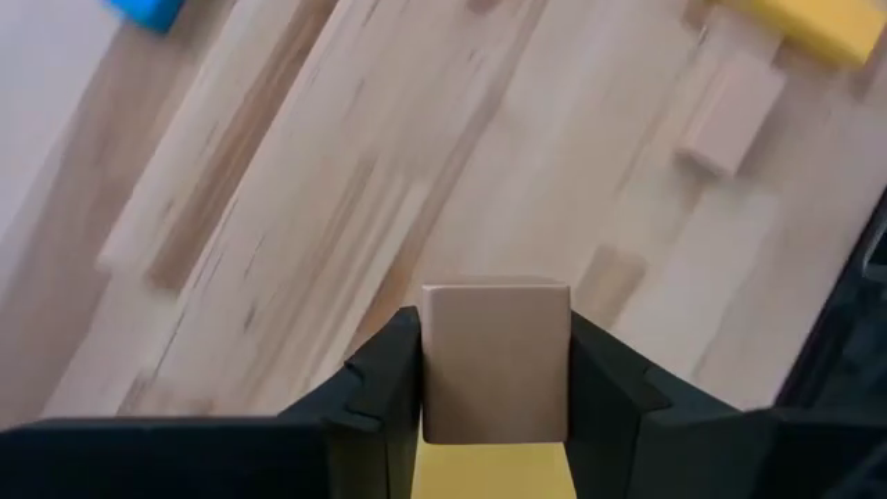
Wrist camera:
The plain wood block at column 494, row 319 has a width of twenty-eight millimetres.
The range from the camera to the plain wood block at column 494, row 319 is eighty-seven millimetres.
